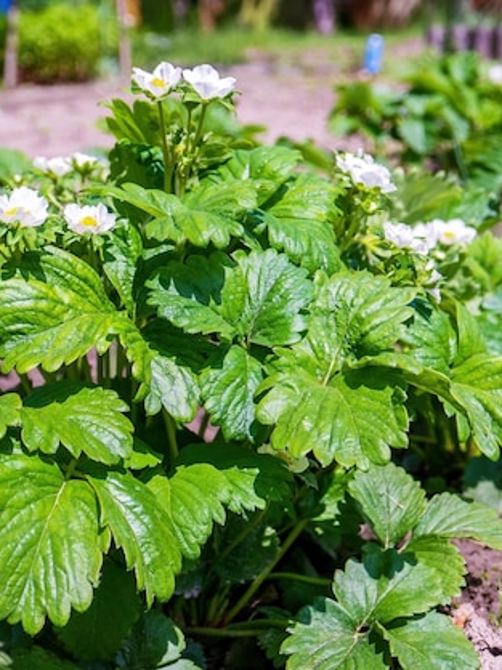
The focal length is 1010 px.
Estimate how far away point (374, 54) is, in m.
5.28
